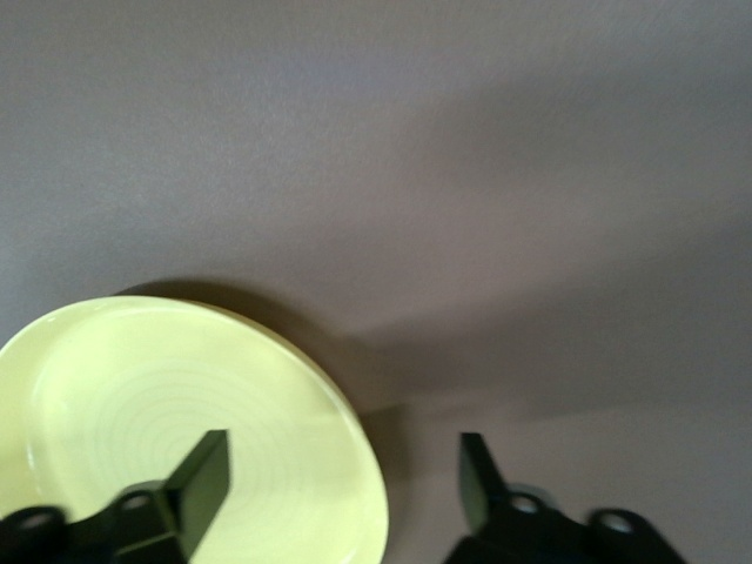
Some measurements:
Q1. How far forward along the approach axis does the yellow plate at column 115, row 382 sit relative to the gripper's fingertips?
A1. Looking down the gripper's axis, the fingertips are behind the yellow plate at column 115, row 382 by 0.032 m.

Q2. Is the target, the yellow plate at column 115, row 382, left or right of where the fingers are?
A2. In this image, the yellow plate at column 115, row 382 sits on the gripper's left.

